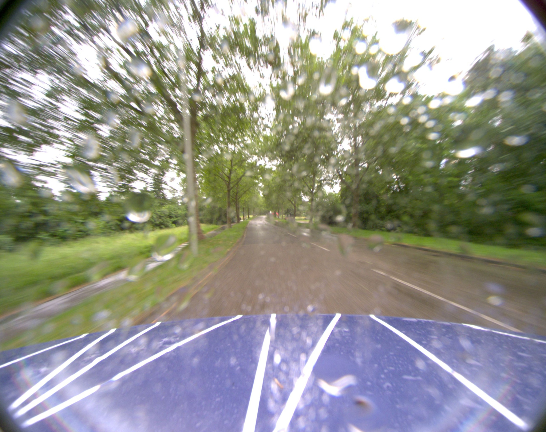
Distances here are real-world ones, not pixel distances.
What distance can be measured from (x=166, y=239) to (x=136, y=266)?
10662mm

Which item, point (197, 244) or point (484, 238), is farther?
point (484, 238)

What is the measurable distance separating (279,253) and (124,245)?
52.9ft

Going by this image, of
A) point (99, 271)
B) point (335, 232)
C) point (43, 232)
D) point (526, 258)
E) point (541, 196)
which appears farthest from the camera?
point (43, 232)

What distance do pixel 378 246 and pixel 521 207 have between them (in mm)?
7332

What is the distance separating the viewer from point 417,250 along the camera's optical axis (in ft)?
26.9

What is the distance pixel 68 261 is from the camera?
11395mm

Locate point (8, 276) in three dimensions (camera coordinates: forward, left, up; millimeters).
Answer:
(8415, 11669, -2554)

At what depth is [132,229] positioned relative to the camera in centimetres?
2927

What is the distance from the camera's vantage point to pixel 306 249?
896 cm

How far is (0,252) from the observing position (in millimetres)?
14195

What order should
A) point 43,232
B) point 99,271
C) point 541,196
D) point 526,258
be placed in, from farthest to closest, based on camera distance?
point 43,232
point 99,271
point 541,196
point 526,258

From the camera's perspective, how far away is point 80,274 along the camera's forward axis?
10.5m

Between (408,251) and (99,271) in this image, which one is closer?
(408,251)

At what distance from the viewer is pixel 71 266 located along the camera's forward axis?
1072 centimetres

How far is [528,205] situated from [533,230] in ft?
5.74

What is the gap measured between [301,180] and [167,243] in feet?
76.9

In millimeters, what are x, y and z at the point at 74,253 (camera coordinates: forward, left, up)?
(14498, 15086, -2681)

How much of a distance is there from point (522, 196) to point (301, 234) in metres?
11.5

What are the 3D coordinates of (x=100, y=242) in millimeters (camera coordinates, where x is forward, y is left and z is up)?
(20167, 18220, -2511)

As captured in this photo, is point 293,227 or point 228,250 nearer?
point 228,250

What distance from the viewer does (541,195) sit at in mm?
8644

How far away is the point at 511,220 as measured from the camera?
10.4m
